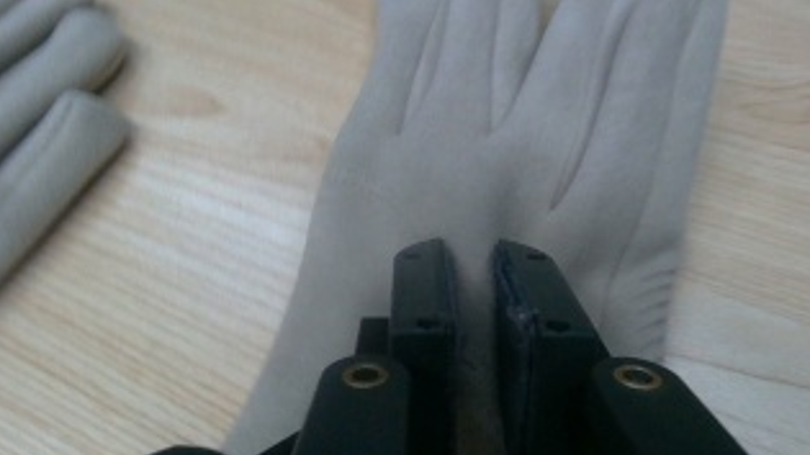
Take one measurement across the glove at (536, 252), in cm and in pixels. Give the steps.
True size ≈ 7.5 cm
Edges: (321, 180), (669, 298)
Size in the image = √((669 - 321)² + (298 - 180)²) = 367 px
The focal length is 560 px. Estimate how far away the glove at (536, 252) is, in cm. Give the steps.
Distance from the camera = focal length × true size / size in the image = 560 × 7.5 / 367 = 11.4 cm
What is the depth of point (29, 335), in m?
0.118
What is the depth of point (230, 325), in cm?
11.9
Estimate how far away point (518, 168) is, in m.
0.110
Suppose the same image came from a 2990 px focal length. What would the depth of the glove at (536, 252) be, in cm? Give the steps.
Distance from the camera = focal length × true size / size in the image = 2990 × 7.5 / 367 = 61.1 cm
